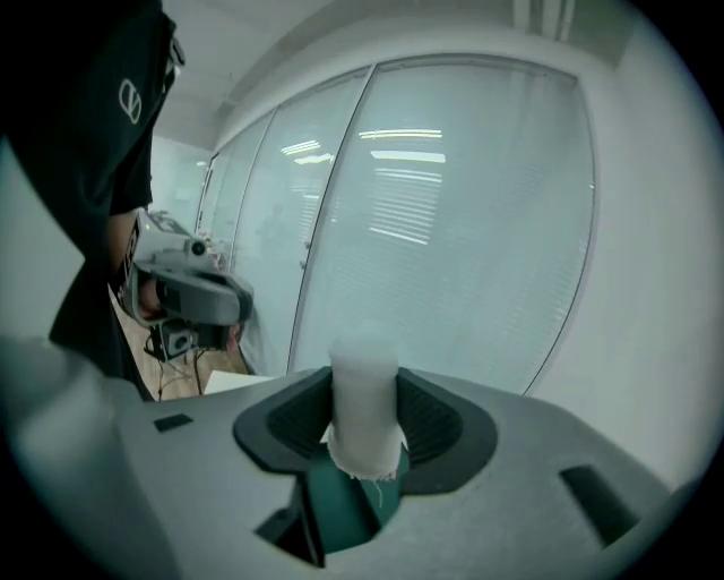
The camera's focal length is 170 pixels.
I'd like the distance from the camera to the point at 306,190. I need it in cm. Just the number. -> 90.3
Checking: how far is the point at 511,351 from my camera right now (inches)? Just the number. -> 17.4
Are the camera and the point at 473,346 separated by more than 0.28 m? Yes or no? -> yes
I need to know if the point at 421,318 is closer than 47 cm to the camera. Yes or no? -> no
